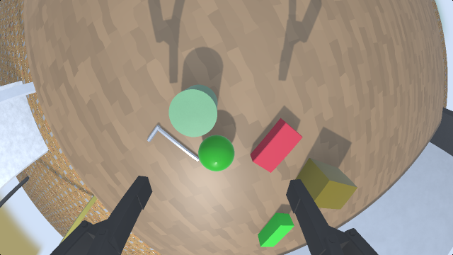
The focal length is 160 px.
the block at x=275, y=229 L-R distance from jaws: Right by 8.8 cm
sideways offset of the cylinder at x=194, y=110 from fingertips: Left by 2.1 cm
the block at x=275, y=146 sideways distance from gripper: Right by 6.2 cm
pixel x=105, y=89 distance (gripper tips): 18.2 cm
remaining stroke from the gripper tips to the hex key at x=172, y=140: 8.0 cm
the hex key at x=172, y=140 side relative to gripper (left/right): Left
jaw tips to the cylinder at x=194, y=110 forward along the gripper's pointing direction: 4.2 cm
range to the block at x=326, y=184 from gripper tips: 13.6 cm
